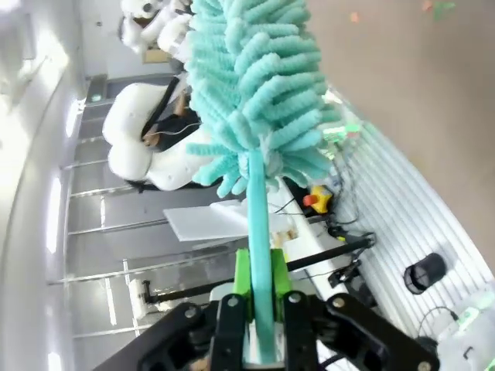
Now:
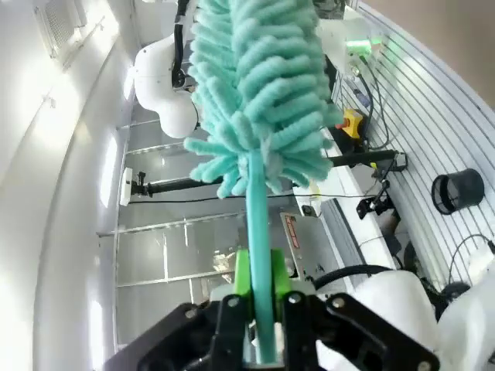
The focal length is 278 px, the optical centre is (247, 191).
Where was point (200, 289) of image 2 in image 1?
hidden
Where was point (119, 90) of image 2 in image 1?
[62, 128]
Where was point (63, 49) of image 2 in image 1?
[13, 84]
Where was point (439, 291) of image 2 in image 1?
hidden
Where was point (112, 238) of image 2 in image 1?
[62, 287]
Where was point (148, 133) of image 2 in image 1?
[91, 175]
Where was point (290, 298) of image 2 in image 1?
on the gripper
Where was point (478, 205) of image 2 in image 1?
[442, 282]
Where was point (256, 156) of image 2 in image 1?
moved
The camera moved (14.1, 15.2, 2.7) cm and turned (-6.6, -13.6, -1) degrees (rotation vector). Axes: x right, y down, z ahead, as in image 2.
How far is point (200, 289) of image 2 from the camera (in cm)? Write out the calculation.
Match in image 1: hidden, so can't triangulate
Depth by eye ≈ 257.2 cm
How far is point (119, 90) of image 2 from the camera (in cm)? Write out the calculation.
Match in image 1: (62, 128)
Lens distortion: too large to triangulate
Depth by eye ≈ 372.6 cm
